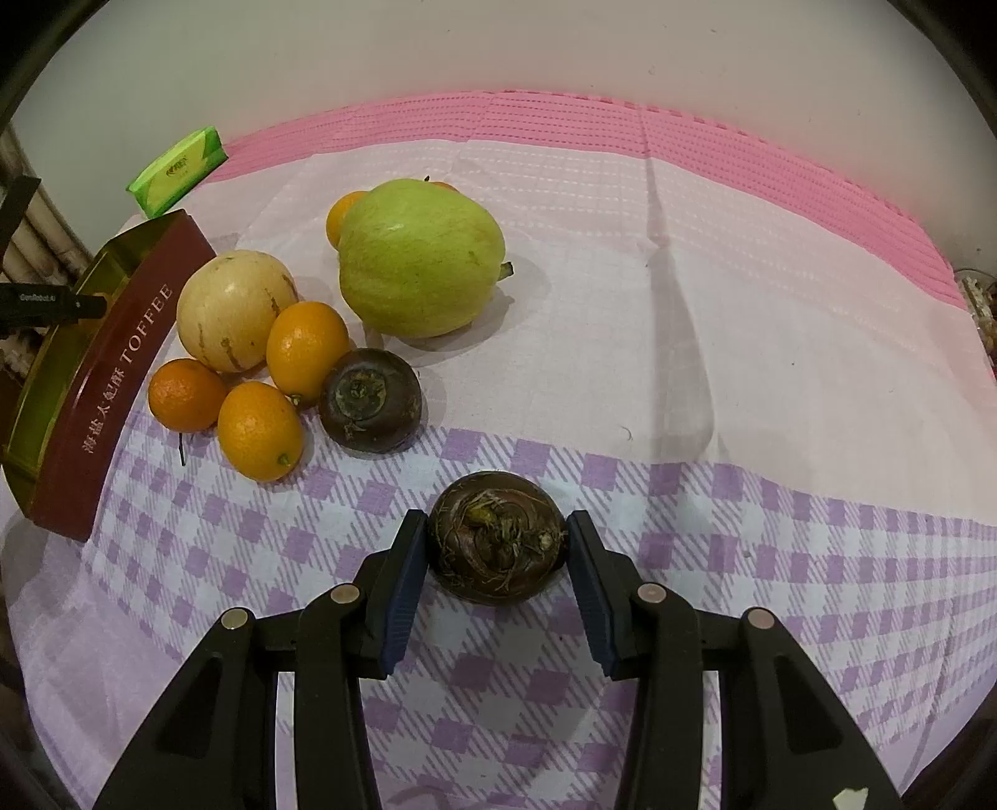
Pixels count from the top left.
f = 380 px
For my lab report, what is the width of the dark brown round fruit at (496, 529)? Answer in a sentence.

The dark brown round fruit at (496, 529) measures 3.9 cm across.

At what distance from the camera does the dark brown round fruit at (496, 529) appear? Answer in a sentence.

The dark brown round fruit at (496, 529) sits 10.0 cm from the camera.

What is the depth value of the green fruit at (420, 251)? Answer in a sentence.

The camera is separated from the green fruit at (420, 251) by 11.3 cm.

